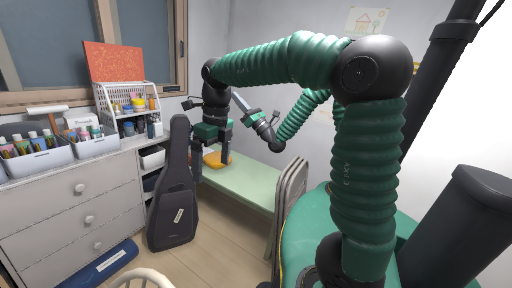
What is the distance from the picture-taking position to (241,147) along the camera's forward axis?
2.729 metres

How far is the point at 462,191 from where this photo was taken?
1.193 feet

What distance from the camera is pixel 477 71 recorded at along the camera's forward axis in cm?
68.5

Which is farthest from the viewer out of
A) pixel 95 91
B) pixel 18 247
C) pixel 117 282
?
pixel 95 91

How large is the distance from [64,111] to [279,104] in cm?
184.7

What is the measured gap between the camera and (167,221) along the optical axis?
1.459 meters

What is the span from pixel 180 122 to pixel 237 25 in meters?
1.486

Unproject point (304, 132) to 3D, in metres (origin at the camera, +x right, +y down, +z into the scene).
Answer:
(0.570, -0.135, 2.190)

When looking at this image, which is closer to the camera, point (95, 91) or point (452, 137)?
point (452, 137)

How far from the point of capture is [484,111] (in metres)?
0.709

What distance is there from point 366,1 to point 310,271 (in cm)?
205.7

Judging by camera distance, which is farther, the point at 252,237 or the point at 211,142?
the point at 252,237

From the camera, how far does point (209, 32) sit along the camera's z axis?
2042 mm

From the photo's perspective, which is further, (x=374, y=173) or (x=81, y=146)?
(x=81, y=146)

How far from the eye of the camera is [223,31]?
2215 mm

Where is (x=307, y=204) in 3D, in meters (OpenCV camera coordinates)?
(0.170, 0.200, 0.616)

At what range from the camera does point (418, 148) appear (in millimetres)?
839

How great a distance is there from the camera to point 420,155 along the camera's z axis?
0.844 meters

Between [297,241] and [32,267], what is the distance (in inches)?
58.66

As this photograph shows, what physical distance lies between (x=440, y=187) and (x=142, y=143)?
5.698 ft

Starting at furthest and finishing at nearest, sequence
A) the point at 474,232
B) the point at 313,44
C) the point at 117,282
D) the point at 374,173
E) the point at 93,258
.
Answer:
the point at 93,258 → the point at 117,282 → the point at 474,232 → the point at 313,44 → the point at 374,173

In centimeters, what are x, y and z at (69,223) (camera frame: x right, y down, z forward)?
(-110.2, 47.0, 110.1)

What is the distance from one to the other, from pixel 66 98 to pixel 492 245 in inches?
78.90
